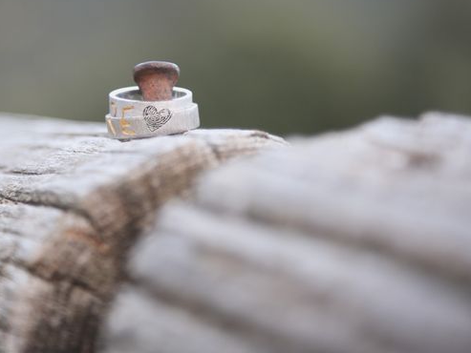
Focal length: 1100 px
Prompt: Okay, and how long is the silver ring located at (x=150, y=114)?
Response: 0.9 in.

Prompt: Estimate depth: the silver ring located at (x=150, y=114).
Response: 10.3 in.

